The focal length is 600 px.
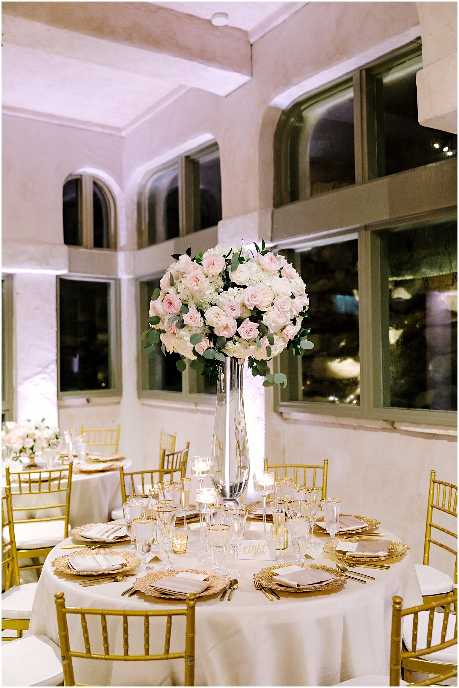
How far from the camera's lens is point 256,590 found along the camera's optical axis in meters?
1.90

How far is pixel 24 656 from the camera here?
6.79 feet

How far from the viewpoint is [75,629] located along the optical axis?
6.37 ft

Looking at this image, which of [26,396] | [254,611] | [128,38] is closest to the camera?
[254,611]

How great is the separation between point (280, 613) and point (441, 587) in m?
1.24

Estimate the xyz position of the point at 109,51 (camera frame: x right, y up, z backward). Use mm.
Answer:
(-882, 2145, -4395)

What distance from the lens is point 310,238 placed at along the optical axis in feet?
15.3

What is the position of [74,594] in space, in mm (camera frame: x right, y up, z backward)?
(-495, -803, -1916)

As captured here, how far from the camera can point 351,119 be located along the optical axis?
448 cm

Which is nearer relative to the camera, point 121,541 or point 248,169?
point 121,541

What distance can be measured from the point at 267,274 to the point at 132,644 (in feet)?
4.63

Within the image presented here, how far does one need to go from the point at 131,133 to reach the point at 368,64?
11.2 feet

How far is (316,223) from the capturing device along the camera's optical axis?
4512 mm

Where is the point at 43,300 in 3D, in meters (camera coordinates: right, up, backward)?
(-1.99, 0.46, -6.39)

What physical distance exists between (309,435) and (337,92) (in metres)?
2.63

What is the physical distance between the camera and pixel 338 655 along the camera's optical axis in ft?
5.90

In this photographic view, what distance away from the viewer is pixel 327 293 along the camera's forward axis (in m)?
4.77

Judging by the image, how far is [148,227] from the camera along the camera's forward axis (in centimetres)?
702

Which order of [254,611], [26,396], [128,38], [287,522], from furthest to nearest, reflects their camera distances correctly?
[26,396], [128,38], [287,522], [254,611]

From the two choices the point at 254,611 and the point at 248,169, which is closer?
the point at 254,611

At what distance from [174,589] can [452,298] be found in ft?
9.08

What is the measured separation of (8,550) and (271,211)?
3.15 m

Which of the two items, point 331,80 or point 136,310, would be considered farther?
point 136,310
